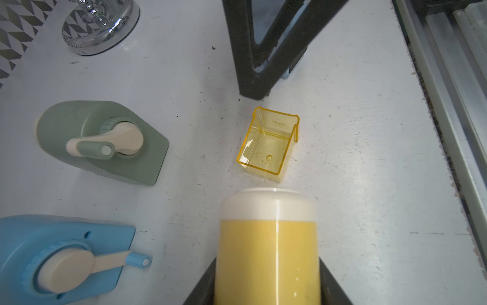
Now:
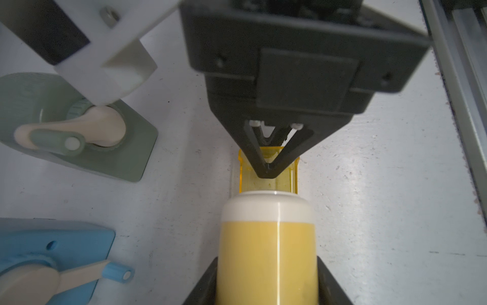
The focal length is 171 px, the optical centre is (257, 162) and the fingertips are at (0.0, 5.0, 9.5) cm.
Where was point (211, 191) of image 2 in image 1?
[215, 189]
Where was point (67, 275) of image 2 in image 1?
[100, 258]
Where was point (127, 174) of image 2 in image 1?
[145, 178]
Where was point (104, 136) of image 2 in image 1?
[127, 146]
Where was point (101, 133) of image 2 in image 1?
[125, 143]
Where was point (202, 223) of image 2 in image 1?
[208, 217]
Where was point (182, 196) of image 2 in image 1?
[190, 195]
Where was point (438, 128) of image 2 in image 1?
[415, 122]
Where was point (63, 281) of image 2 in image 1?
[97, 263]
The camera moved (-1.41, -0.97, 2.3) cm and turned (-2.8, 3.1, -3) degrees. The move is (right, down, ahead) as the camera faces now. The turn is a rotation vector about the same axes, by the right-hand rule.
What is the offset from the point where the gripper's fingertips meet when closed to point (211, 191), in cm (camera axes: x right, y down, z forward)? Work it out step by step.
Match in image 1: (215, 189)
Lens distortion: small
Corrected for the turn = (215, 189) rotated by (2.8, -3.1, 3) degrees = (204, 178)
Shift in y = 178 - 191 = -13 px
Pixels from centre = 178 - 162 = 16 px
Depth = (focal length * move down - pixels from centre * move ahead) / shift = (171 * (-0.97) - 16 * 2.3) / (-13) = (-165.87 - 36.8) / (-13) = -202.67 / (-13) = 15.6 cm
Right of the camera: about -4.2 cm
Down from the camera: about 2.4 cm
From the fingertips = (right, down, depth) - fingertips = (-4.2, 2.4, 15.6) - (0.0, 5.0, 9.5) = (-4.2, -2.6, 6.1) cm
If I closed now, would that point be between the fingertips? no
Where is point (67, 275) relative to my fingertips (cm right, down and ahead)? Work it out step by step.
Match in image 1: (100, 258)
Lens distortion: small
Corrected for the turn = (100, 258) rotated by (2.8, -3.1, 3) degrees = (82, 243)
Shift in y = 243 - 275 = -32 px
Pixels from centre = 243 - 162 = 81 px
Depth = (focal length * move down - pixels from centre * move ahead) / shift = (171 * (-0.97) - 81 * 2.3) / (-32) = (-165.87 - 186.3) / (-32) = -352.17 / (-32) = 11.0 cm
Right of the camera: about -12.3 cm
Down from the camera: about 6.7 cm
From the fingertips = (right, down, depth) - fingertips = (-12.3, 6.7, 11.0) - (0.0, 5.0, 9.5) = (-12.3, 1.7, 1.5) cm
If I closed now, would that point be between the fingertips? no
